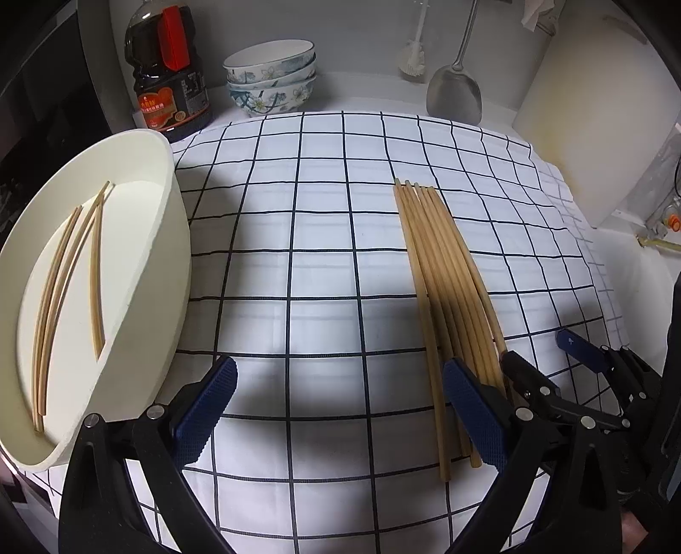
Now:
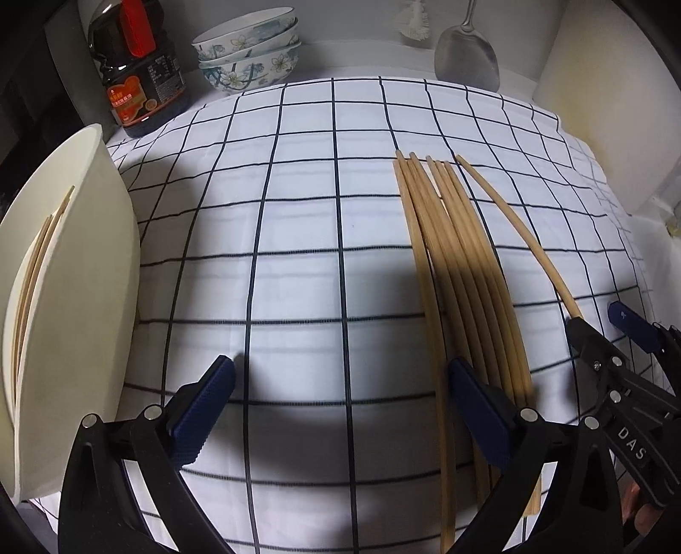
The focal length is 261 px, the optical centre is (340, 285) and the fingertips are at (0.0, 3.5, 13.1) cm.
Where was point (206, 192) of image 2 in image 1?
[244, 201]
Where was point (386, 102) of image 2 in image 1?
[385, 136]
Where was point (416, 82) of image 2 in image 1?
[410, 118]
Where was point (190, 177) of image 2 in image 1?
[226, 186]
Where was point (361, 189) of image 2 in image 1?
[368, 207]
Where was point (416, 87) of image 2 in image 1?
[410, 123]
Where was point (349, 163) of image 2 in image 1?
[358, 187]
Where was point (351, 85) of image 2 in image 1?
[358, 119]
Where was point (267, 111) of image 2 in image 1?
[289, 136]
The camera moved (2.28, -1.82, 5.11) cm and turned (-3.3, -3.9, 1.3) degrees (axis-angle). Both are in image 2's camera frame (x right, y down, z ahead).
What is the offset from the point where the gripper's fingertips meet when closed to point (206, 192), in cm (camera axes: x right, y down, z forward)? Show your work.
Match in image 1: (244, 201)
Lens distortion: too large to triangulate
Estimated depth ≈ 15.9 cm
Right of the camera ≈ -9.5 cm
Down from the camera ≈ -6.6 cm
Offset = (right, down, depth) − fingertips = (-9.5, -6.6, 15.9) − (0.0, 3.5, 13.1) = (-9.5, -10.1, 2.8) cm
If I closed now, would that point be between the fingertips? no
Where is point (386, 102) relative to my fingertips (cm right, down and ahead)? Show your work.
Match in image 1: (385, 136)
Lens distortion: too large to triangulate
Estimated depth ≈ 19.4 cm
Right of the camera ≈ 4.2 cm
Down from the camera ≈ -16.7 cm
Offset = (right, down, depth) − fingertips = (4.2, -16.7, 19.4) − (0.0, 3.5, 13.1) = (4.2, -20.2, 6.3) cm
If I closed now, would that point be between the fingertips? no
